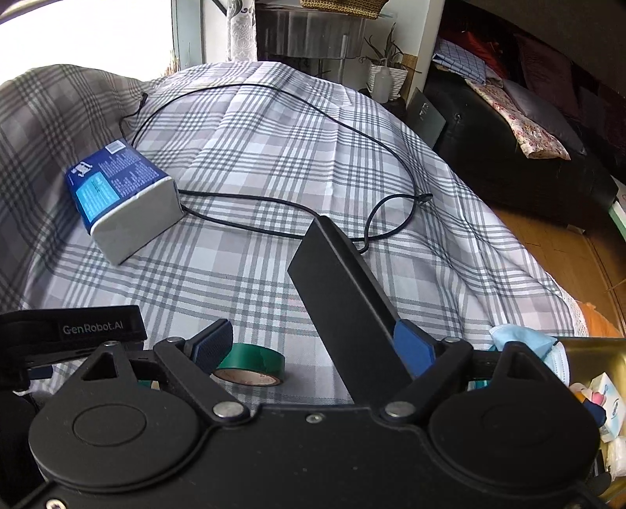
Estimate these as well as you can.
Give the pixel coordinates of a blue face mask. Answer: (526, 335)
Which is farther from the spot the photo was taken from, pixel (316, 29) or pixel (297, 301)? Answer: pixel (316, 29)
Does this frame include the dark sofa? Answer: Yes.
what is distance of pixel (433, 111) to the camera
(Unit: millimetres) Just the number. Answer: 837
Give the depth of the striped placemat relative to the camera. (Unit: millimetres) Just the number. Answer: Not found.
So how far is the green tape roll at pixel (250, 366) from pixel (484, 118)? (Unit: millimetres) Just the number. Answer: 956
